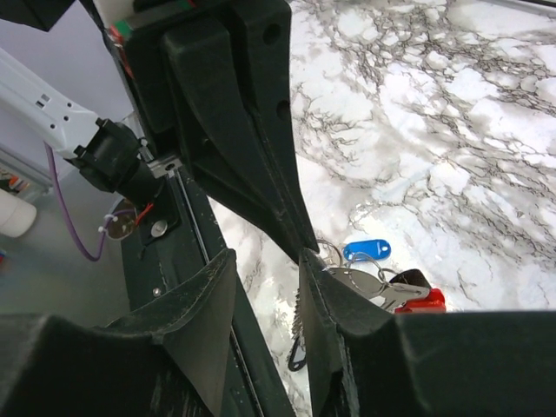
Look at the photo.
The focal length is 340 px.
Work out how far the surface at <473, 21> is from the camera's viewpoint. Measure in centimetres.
45.5

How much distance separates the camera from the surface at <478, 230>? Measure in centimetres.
32.0

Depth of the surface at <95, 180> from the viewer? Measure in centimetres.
46.8

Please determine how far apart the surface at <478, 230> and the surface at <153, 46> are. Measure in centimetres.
31.8

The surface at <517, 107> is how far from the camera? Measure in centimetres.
36.6

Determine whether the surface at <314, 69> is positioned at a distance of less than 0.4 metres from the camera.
no

